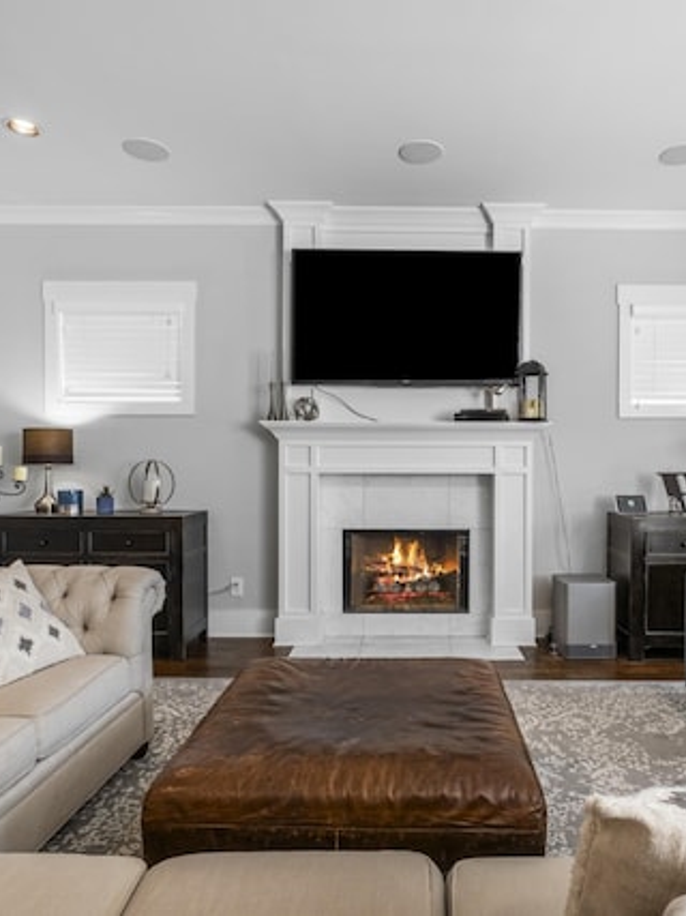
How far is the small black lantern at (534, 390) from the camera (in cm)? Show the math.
Edges: (532, 359), (532, 421)
Physical span: about 40.8 cm
Span in the image = 421 - 359 = 62 px
Focal length: about 660 px
Distance from the camera = focal length * physical span / span in the image = 660 * 40.8 / 62 = 434.3 cm
